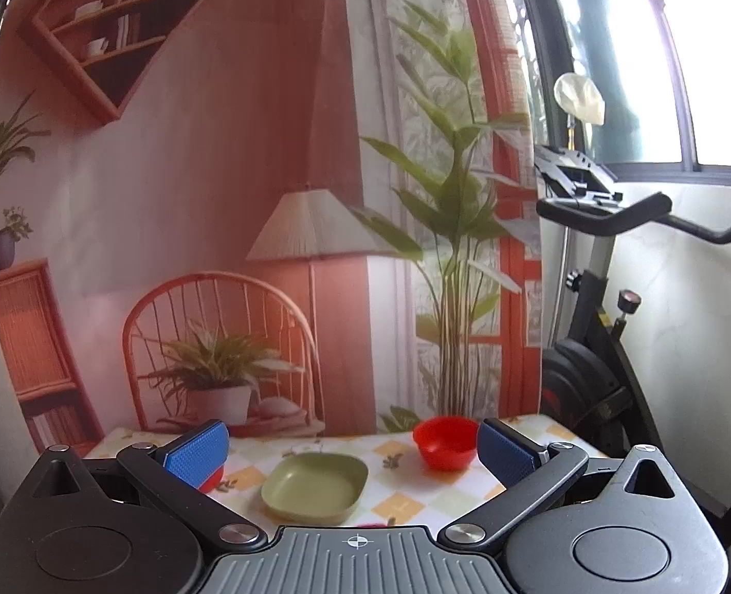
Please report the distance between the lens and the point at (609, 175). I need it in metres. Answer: 0.811 m
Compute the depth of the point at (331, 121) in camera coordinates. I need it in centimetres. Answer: 67.1 cm
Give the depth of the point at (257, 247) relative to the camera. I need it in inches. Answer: 27.2 in
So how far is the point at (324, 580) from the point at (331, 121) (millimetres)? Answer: 732 mm
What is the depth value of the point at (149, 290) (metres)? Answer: 0.663 m
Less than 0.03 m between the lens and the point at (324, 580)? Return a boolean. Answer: false
